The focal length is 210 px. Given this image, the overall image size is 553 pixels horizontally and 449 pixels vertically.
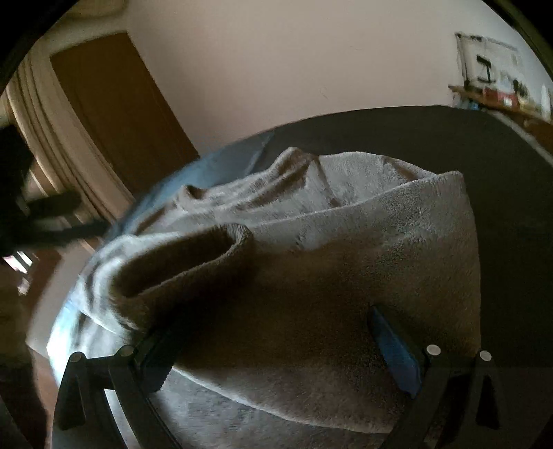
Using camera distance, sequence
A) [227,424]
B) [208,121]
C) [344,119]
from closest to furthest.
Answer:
[227,424] → [344,119] → [208,121]

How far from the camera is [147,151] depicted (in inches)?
52.84

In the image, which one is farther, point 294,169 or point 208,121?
point 208,121

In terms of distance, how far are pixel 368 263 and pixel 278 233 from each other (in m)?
0.068

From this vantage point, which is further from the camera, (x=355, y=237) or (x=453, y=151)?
(x=453, y=151)

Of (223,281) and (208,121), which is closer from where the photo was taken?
(223,281)

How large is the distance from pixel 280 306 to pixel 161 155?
1.830 meters

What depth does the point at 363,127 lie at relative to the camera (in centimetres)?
32.0

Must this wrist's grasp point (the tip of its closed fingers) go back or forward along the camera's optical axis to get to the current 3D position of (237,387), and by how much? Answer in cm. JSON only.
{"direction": "back", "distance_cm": 3.3}

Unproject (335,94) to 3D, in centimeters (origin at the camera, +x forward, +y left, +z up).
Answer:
(116.0, -37.1, 99.7)

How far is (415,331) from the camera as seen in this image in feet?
0.284

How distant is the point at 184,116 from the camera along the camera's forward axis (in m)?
1.538

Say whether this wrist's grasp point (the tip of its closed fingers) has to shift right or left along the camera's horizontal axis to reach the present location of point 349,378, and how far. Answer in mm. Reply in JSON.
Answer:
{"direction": "right", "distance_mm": 32}

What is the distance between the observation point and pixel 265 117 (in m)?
1.433

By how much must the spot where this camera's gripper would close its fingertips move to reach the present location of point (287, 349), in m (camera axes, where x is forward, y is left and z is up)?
(-0.025, -0.003, -0.018)

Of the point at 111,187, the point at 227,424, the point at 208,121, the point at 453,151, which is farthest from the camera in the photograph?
the point at 208,121

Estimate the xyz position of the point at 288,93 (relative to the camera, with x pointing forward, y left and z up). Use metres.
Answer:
(1.235, -0.062, 1.047)

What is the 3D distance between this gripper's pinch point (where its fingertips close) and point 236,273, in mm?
33

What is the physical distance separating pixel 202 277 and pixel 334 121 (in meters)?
0.420

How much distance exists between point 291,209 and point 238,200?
76 mm

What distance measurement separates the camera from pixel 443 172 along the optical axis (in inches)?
6.89

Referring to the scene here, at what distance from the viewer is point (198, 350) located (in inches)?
4.31

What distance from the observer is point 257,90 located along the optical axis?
1.263m

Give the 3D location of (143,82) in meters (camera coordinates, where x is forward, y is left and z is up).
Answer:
(1.157, 1.146, 1.368)

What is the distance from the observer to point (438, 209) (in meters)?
0.117

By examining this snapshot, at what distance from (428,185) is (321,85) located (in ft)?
4.715

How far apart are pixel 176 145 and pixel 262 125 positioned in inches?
31.25
